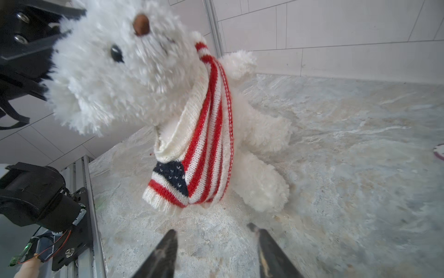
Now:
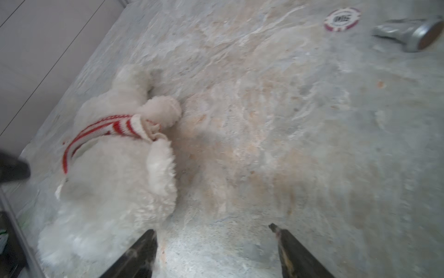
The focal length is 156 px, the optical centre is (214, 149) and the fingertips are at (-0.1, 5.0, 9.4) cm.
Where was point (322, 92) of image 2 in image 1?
[438, 216]
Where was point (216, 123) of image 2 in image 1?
[306, 197]
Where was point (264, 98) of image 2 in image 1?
[363, 195]
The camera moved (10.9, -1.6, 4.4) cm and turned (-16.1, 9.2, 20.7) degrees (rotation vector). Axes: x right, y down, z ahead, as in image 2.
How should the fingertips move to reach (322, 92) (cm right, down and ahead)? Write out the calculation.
Match in image 1: (438, 216)
Lens distortion: small
Without the rotation = (438, 216) rotated by (16.1, -9.2, -20.7) degrees = (374, 100)
Shift in x = 374 - 322 = 52 px
Pixels from centre = 374 - 214 = 160 px
Depth = (focal length · move right - pixels from centre · move ahead) / shift = (156 · 10.9 - 160 · 4.4) / 52 = (1700.4 - 704) / 52 = 996.4 / 52 = 19.2 cm
Right of the camera ≈ 13.4 cm
Down from the camera ≈ -6.5 cm
Offset = (right, down, depth) - fingertips = (13.4, -6.5, 19.2) - (-0.1, 5.0, 9.4) = (13.5, -11.5, 9.8) cm
Between the fingers? no
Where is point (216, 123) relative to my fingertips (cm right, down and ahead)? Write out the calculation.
Match in image 1: (306, 197)
Lens distortion: small
Without the rotation = (306, 197) rotated by (16.1, -9.2, -20.7) degrees = (276, 123)
Shift in x = 276 - 216 = 60 px
Pixels from centre = 276 - 214 = 62 px
Depth = (focal length · move right - pixels from centre · move ahead) / shift = (156 · 10.9 - 62 · 4.4) / 60 = (1700.4 - 272.8) / 60 = 1427.6 / 60 = 23.8 cm
Right of the camera ≈ 0.3 cm
Down from the camera ≈ -3.7 cm
Offset = (right, down, depth) - fingertips = (0.3, -3.7, 23.8) - (-0.1, 5.0, 9.4) = (0.4, -8.7, 14.4) cm
Between the fingers? no
